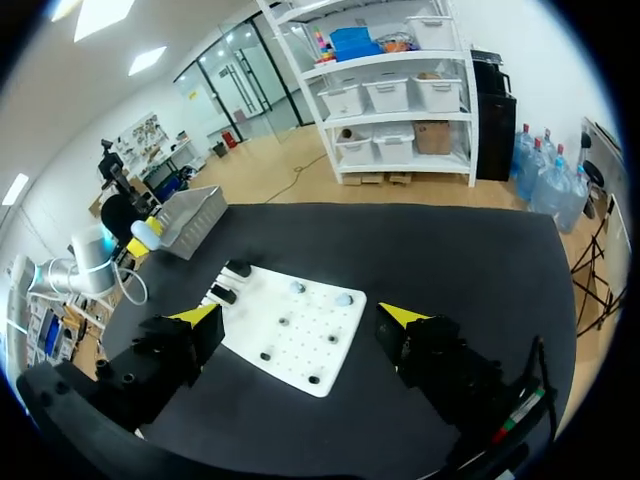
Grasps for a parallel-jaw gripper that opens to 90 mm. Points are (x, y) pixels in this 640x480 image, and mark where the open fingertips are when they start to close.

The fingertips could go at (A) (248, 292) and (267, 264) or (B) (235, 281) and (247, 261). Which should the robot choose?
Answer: B

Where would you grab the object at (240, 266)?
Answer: [[226, 273], [257, 274]]

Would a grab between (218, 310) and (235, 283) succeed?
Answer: Yes

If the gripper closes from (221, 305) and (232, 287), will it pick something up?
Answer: Yes

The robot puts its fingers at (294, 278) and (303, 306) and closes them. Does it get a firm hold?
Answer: Yes

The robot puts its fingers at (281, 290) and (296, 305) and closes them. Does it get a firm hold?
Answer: No

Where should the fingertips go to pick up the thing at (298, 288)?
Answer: [[288, 290], [309, 291]]

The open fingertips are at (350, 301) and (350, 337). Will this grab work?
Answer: No

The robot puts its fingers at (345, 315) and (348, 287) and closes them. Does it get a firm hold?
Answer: Yes

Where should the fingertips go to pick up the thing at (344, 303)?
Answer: [[343, 317], [348, 284]]

